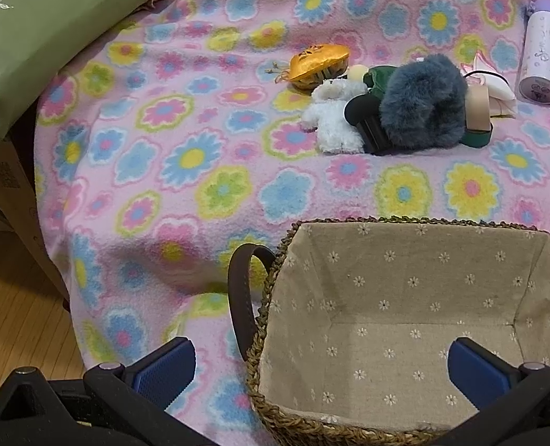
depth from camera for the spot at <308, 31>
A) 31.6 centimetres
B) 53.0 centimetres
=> B
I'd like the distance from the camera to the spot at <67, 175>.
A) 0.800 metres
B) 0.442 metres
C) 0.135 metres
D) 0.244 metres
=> B
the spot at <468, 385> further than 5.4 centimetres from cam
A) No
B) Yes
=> B
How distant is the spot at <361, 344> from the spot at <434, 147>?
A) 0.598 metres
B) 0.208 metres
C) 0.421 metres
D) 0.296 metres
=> B
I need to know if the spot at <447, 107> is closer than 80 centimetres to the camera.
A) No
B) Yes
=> B
